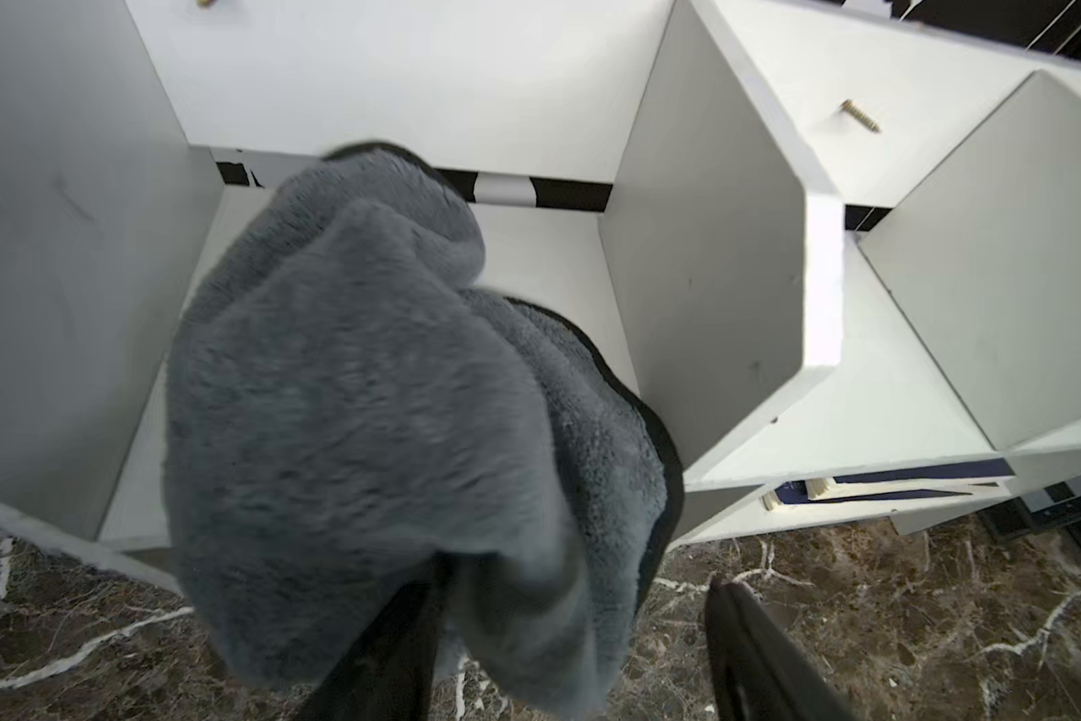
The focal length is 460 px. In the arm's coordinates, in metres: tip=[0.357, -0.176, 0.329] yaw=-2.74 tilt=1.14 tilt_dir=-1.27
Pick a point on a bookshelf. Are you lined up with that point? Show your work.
Bookshelf: at (426, 53)
Spot straight below the gripper: (477, 687)
Error right in the picture ~ -0.061 m
Error up in the picture ~ 0.170 m
Picture right, in the arm's axes = (cos(yaw), sin(yaw)) = (cos(-2.74), sin(-2.74)) = (-0.920, -0.391)
Picture up, in the arm's axes = (-sin(yaw), cos(yaw)) = (0.391, -0.920)
Move = error right * picture right + error up * picture up = -0.061 * (-0.920, -0.391) + 0.170 * (0.391, -0.920) = (0.123, -0.133) m
New position = tip + move = (0.357, -0.176) + (0.123, -0.133) = (0.480, -0.309) m
Length of the move = sqrt(0.123**2 + (-0.133)**2) = 0.181 m
Lined up (within 0.02 m)? 0.181 >= 0.02, so no
